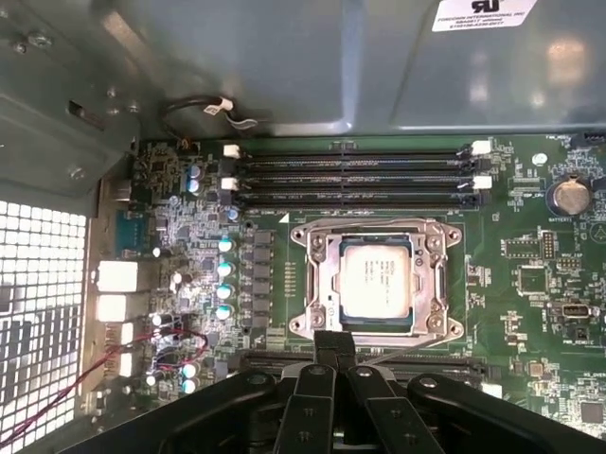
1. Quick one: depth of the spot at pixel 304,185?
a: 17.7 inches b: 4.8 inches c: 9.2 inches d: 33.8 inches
c: 9.2 inches
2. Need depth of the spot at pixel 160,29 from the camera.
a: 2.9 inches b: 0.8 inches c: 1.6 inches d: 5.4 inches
d: 5.4 inches
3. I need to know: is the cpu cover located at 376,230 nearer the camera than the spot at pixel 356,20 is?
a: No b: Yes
a: No
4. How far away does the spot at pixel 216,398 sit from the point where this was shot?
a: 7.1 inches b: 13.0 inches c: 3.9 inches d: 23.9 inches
c: 3.9 inches
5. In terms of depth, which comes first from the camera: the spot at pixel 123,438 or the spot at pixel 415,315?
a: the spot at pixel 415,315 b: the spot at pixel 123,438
b: the spot at pixel 123,438
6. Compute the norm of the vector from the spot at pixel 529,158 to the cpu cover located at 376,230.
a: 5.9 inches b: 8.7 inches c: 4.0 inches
c: 4.0 inches
